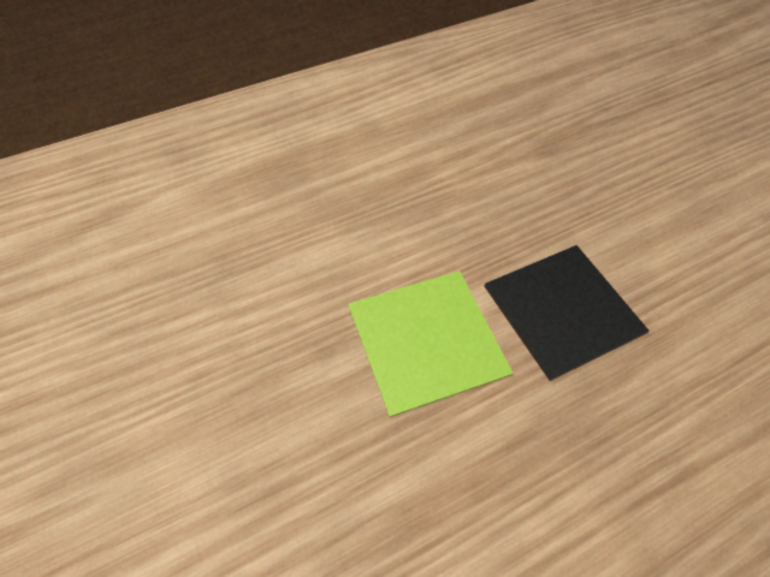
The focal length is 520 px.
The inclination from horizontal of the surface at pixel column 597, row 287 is 0 deg.
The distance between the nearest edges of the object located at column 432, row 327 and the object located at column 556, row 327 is 1 cm.
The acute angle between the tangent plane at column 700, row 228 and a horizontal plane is 0 deg.
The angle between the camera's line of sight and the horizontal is 58 deg.
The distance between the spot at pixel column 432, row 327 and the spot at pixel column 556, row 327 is 8 cm.
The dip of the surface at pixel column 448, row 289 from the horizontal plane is 0 deg.
